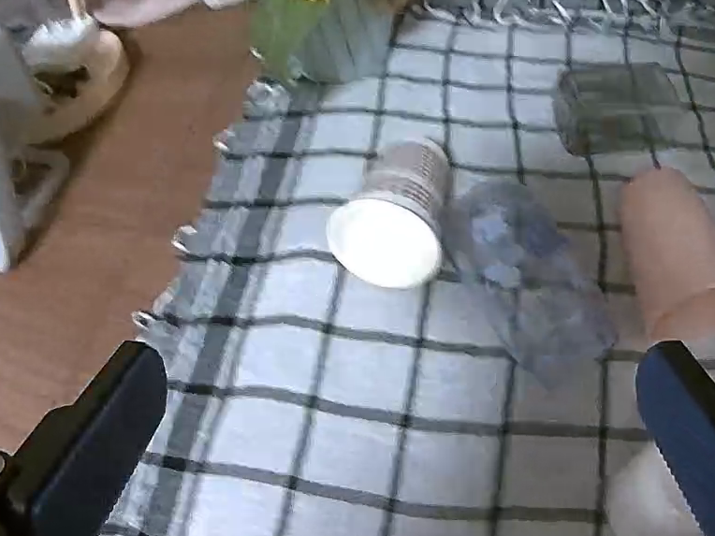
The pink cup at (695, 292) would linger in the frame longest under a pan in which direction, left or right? right
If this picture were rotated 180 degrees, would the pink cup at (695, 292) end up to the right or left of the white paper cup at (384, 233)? left
